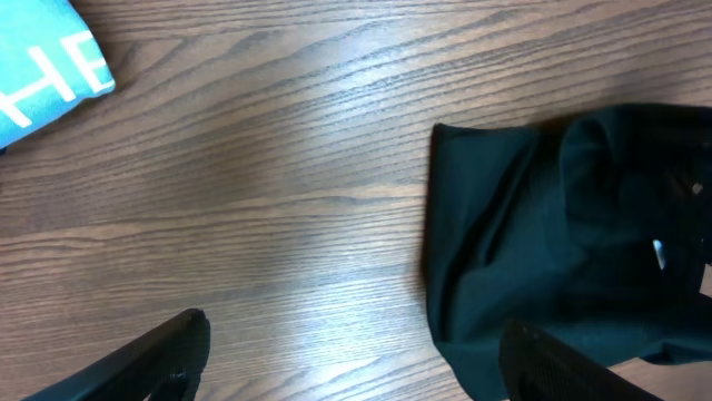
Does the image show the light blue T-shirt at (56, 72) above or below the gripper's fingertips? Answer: In the image, the light blue T-shirt at (56, 72) is above the gripper's fingertips.
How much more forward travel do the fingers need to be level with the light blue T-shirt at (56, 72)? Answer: About 12.6 centimetres.
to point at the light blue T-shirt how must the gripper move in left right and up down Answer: Shift it 15.7 centimetres left and 5.0 centimetres up.
